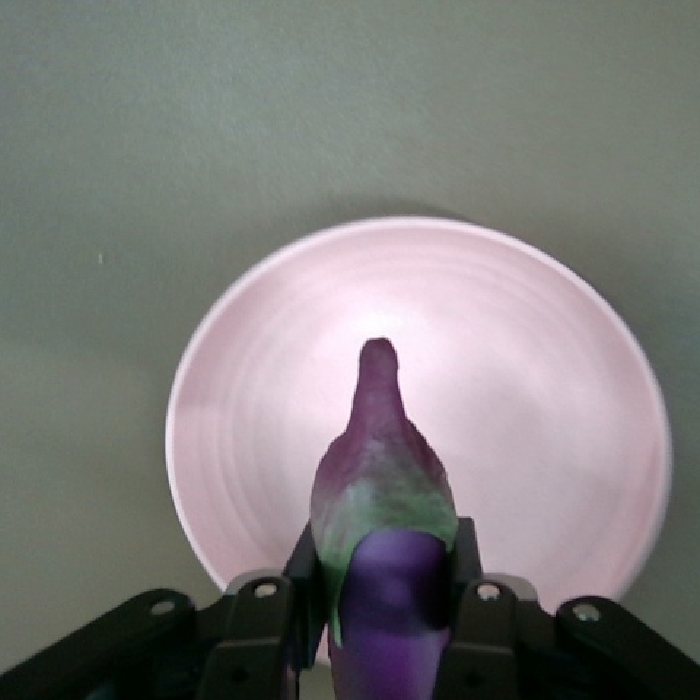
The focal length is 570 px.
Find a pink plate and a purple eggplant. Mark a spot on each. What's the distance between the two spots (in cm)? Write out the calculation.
Pink plate: at (530, 387), depth ≈ 23.2 cm
Purple eggplant: at (384, 516), depth ≈ 12.4 cm
Difference across the image ≈ 5.6 cm
Depth difference = 23.2 - 12.4 = 10.8 cm
Total distance = sqrt(difference across the image^2 + depth difference^2) = sqrt(5.6^2 + 10.8^2) = 12.2 cm
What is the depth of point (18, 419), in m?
0.257
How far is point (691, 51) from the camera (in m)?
0.207
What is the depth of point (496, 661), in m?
0.089
